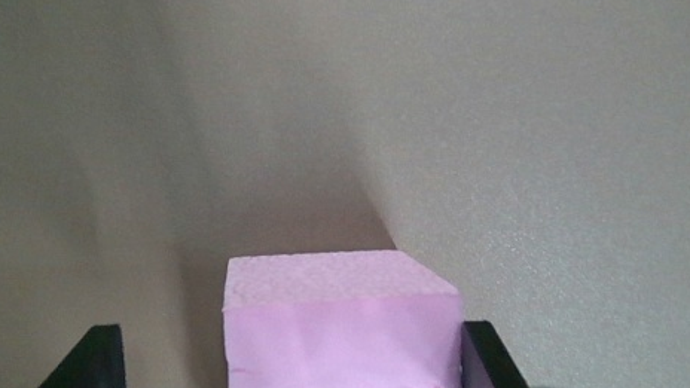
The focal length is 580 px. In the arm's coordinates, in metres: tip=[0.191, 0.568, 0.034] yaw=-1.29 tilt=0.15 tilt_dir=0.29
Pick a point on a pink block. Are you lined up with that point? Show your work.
Pink block: pixel (344, 341)
Where the gripper would land: (294, 330)
Gap right in the picture: about 0.014 m
Gap up in the picture: about 0.004 m
Picture right, in the arm's axes = (cos(yaw), sin(yaw)) = (cos(-1.29), sin(-1.29)) = (0.277, -0.961)
Picture up, in the arm's axes = (-sin(yaw), cos(yaw)) = (0.961, 0.277)
Move = gap right * picture right + gap up * picture up = 0.014 * (0.277, -0.961) + 0.004 * (0.961, 0.277) = (0.008, -0.012) m
Goal = tip + move = (0.191, 0.568) + (0.008, -0.012) = (0.199, 0.556) m
Distance to move = sqrt(0.008^2 + (-0.012)^2) = 0.014 m
Lined up (within 0.02 m)? 0.014 < 0.02, so yes
